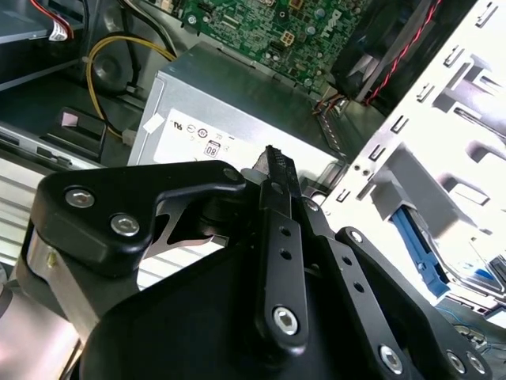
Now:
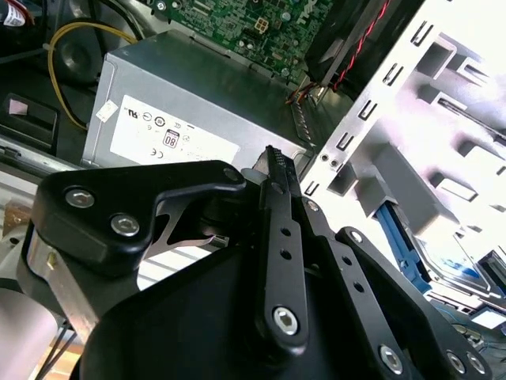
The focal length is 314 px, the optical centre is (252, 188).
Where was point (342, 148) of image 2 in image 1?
[374, 159]
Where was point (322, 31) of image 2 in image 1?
[349, 45]
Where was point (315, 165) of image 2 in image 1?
[348, 174]
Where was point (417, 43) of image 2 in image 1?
[448, 65]
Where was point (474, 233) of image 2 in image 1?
[485, 235]
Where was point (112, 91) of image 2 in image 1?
[160, 105]
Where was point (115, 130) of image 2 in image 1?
[159, 140]
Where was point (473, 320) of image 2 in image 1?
[488, 320]
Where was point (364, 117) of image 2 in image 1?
[395, 131]
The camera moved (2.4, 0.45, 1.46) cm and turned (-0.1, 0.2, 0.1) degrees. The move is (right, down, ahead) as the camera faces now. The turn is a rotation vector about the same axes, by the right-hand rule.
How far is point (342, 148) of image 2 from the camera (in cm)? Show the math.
Match in image 1: (374, 159)
Lens distortion: small
With the camera's turn undone = (374, 159) rotated by (0.1, -0.2, -0.1) degrees = (373, 158)
Shift in x = 373 − 342 = 31 px
Pixels from centre = 373 − 252 = 121 px
Depth = (focal length × move right − pixels from centre × move ahead) ÷ shift = (314 × 2.4 − 121 × 1.46) ÷ 31 = (753.6 − 176.66) ÷ 31 = 576.94 ÷ 31 = 18.6 cm
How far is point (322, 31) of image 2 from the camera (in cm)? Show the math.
Match in image 1: (349, 45)
Lens distortion: small
With the camera's turn undone = (349, 45) rotated by (0.1, -0.2, -0.1) degrees = (348, 44)
Shift in x = 348 − 322 = 26 px
Pixels from centre = 348 − 252 = 96 px
Depth = (focal length × move right − pixels from centre × move ahead) ÷ shift = (314 × 2.4 − 96 × 1.46) ÷ 26 = (753.6 − 140.16) ÷ 26 = 613.44 ÷ 26 = 23.6 cm
